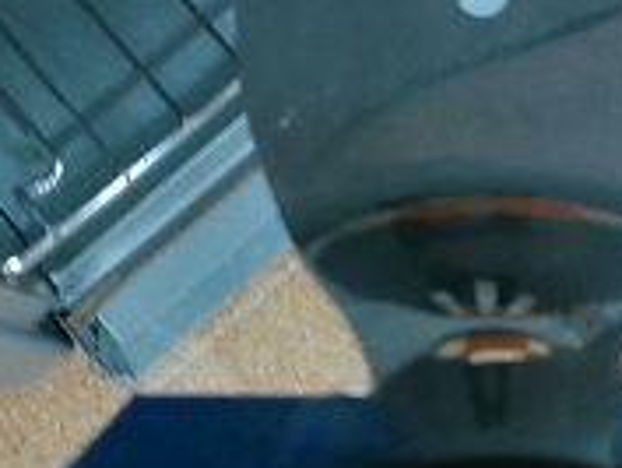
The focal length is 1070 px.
Q1. Which is nearer in depth, pixel <149, 5> or pixel <152, 318>?
A1. pixel <149, 5>

Q2. Range to pixel <307, 300>? Round it.
A2. roughly 37 cm

Q3. Which one is farther, camera-wise: pixel <282, 314> or pixel <163, 170>?
A3. pixel <282, 314>

Q4. Please tell me the depth of pixel <191, 43> as seen from the camera. Round it.
A4. roughly 25 cm

Q5. Using depth, how far is pixel <163, 170> from pixel <307, 300>? Round it.
A5. roughly 10 cm

Q6. Distance of pixel <152, 318> relative to pixel <149, 5>? Round it.
A6. roughly 9 cm

Q7. Quick check: how far is pixel <142, 36> from pixel <282, 314>? Round it.
A7. roughly 14 cm

Q8. i need the depth for pixel <142, 36>
Round it.
A8. roughly 25 cm

